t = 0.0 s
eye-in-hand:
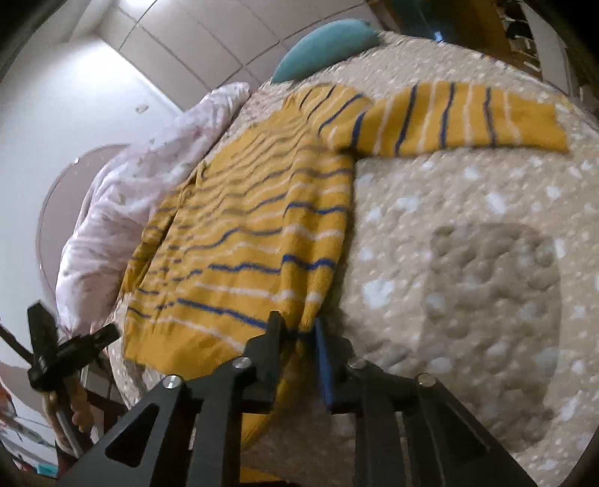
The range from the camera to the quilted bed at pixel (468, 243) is ninety-eight millimetres.
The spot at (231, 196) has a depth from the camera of two hundred eighty-three millimetres.
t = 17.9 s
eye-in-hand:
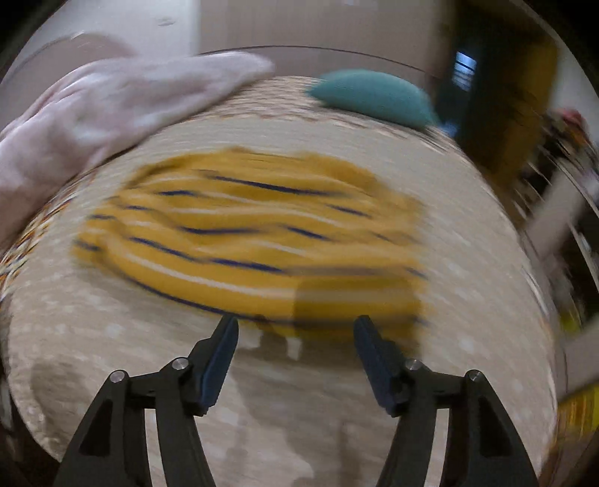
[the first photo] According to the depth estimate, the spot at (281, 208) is two hundred two millimetres from the camera.
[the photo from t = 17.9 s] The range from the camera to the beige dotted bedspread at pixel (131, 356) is one hundred fifty-two millimetres.
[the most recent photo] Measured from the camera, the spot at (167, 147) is four hundred sixteen millimetres away.
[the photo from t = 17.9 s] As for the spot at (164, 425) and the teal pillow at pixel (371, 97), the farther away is the teal pillow at pixel (371, 97).
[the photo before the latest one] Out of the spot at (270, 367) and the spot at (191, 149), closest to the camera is the spot at (270, 367).
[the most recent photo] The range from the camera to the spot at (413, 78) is one thousand three hundred seventeen millimetres.
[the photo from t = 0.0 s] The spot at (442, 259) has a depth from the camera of one hundred four millimetres.
